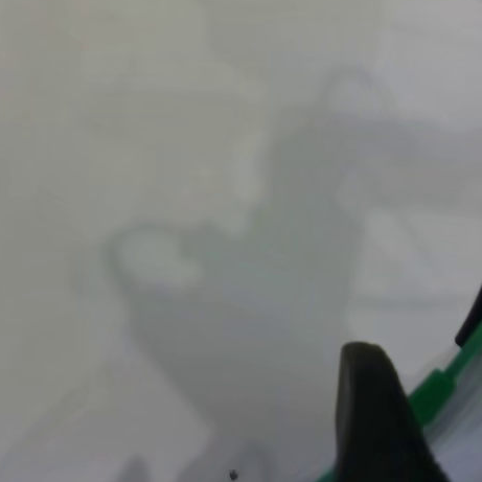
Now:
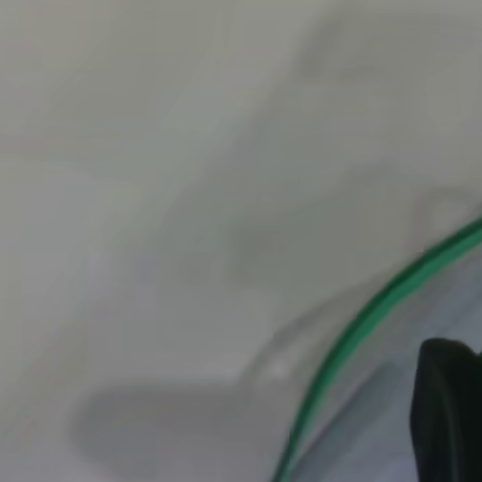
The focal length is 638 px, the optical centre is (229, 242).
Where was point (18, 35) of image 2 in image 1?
out of view
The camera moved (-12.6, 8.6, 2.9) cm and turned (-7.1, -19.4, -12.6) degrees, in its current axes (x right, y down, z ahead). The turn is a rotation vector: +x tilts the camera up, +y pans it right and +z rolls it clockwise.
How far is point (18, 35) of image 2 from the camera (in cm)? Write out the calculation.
In image 1: out of view, so can't triangulate
Depth by eye ≈ 28.5 cm
